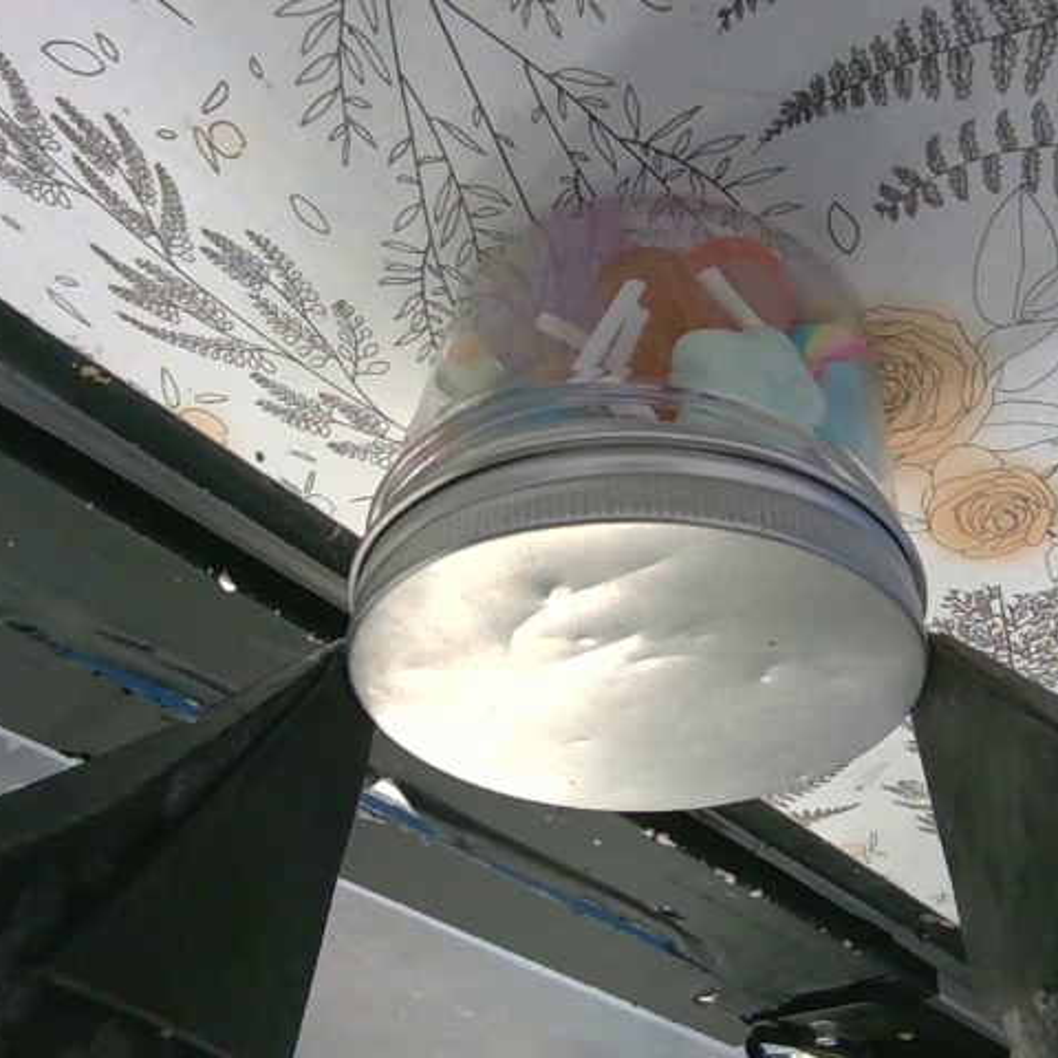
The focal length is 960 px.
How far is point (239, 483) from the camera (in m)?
0.22
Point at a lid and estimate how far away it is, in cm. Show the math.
Location: (640, 607)
Edges: (353, 628), (920, 628)
Size in pixels = 920 − 353 = 567 px
Real size ≈ 7.3 cm
Distance = focal length × real size / size in pixels = 960 × 7.3 / 567 = 12.4 cm
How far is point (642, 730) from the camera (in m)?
0.13
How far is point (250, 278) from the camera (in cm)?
17.2
